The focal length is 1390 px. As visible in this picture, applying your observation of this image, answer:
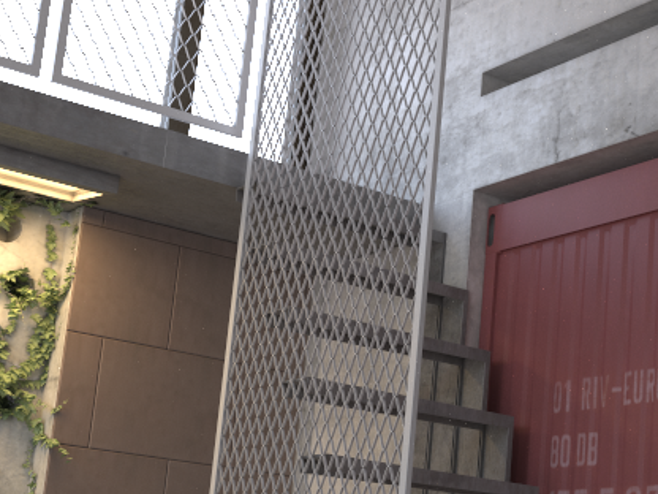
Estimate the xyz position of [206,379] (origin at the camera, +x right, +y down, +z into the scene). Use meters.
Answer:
(-0.57, 0.63, 6.64)

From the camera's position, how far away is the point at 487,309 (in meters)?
6.05

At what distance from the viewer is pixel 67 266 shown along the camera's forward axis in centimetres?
648

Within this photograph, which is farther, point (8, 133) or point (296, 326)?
point (8, 133)

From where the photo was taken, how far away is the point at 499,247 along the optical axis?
6.08 metres

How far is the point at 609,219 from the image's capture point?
5.49 metres

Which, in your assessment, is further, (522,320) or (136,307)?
(136,307)

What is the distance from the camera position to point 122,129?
5.73 m

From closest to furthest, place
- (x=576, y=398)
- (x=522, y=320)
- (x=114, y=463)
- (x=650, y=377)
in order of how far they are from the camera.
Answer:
(x=650, y=377)
(x=576, y=398)
(x=522, y=320)
(x=114, y=463)

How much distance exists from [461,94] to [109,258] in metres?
1.78

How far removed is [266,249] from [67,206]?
1.35 metres

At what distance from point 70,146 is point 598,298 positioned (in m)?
2.18

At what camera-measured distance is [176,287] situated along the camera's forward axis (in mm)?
6640

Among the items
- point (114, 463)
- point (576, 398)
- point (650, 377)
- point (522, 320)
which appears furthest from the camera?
point (114, 463)

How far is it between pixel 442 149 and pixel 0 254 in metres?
2.04

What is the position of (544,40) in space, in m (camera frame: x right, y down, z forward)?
(0.93, -0.89, 5.96)

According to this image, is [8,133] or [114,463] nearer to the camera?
[8,133]

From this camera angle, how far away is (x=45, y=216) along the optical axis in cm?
656

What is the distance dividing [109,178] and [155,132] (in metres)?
0.31

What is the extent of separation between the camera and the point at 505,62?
244 inches

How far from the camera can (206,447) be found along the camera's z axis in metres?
6.58

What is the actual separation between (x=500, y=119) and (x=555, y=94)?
37 cm

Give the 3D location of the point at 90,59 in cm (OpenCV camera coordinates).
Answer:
(-112, -89, 684)
